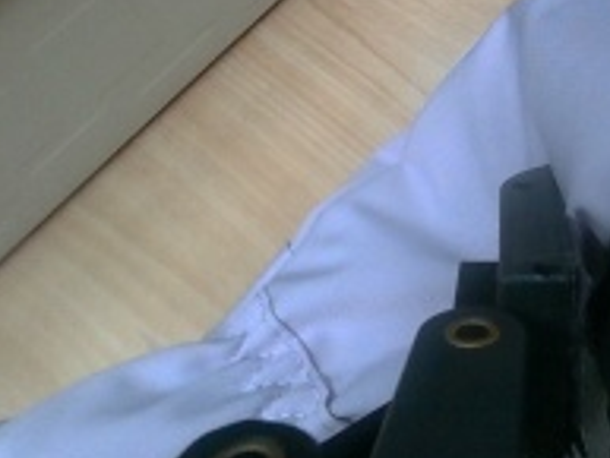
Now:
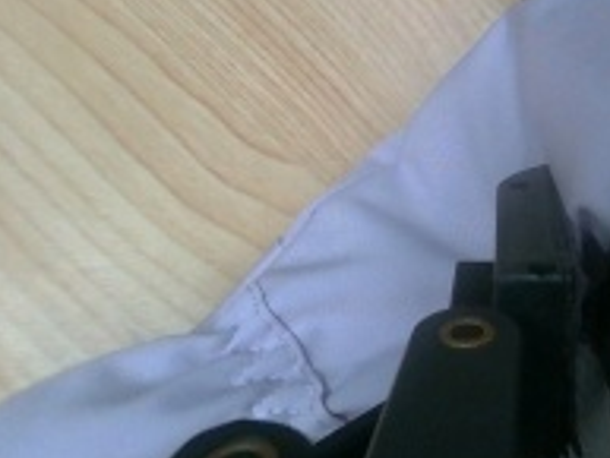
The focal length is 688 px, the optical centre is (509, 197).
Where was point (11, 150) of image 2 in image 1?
out of view
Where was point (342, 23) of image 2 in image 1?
hidden
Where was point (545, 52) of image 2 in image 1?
moved
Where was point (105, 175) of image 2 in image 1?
out of view
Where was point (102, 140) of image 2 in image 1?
out of view
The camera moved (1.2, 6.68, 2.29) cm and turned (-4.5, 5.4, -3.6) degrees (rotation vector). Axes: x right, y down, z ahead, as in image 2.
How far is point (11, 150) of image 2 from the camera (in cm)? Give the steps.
Same point in image 1: out of view, so can't triangulate
Depth by eye ≈ 15.5 cm
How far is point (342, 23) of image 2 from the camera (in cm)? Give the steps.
Same point in image 1: hidden, so can't triangulate
Depth by eye ≈ 16.6 cm
